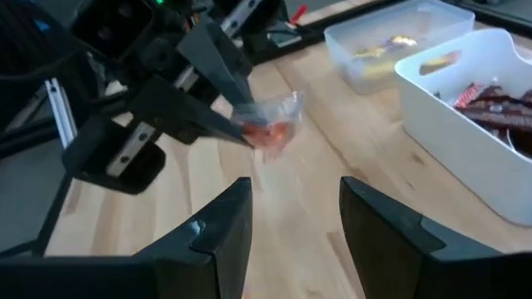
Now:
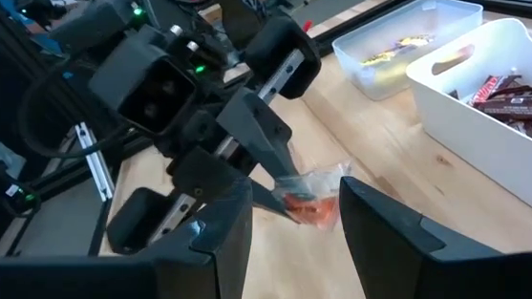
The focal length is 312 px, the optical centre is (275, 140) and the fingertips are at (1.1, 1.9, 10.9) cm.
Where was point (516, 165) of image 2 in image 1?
[487, 170]
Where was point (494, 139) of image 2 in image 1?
[470, 143]
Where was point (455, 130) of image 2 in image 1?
[434, 130]
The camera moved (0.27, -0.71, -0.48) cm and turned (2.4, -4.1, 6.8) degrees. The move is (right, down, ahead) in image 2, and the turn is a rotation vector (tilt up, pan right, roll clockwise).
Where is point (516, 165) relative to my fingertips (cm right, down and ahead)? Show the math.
Match in image 1: (487, 170)
Lens distortion: small
Without the rotation = (487, 170) rotated by (-2.4, 4.1, -6.8) degrees = (525, 157)
Shift in x = 525 - 516 = 9 px, too small to triangulate
Depth ≈ 24.9 cm
Right of the camera ≈ 19.5 cm
Down from the camera ≈ 2.0 cm
From the fingertips = (right, down, depth) - fingertips = (19.5, 2.0, 24.9) - (1.1, 1.9, 10.9) = (18.4, 0.1, 14.0) cm
Between the fingers? no
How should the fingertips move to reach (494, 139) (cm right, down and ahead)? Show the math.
Match in image 1: (470, 143)
Lens distortion: small
Without the rotation = (470, 143) rotated by (-2.4, 4.1, -6.8) degrees = (502, 131)
Shift in x = 502 - 494 = 8 px, too small to triangulate
Depth ≈ 25.7 cm
Right of the camera ≈ 18.3 cm
Down from the camera ≈ -0.1 cm
From the fingertips = (right, down, depth) - fingertips = (18.3, -0.1, 25.7) - (1.1, 1.9, 10.9) = (17.2, -2.0, 14.8) cm
Between the fingers? no
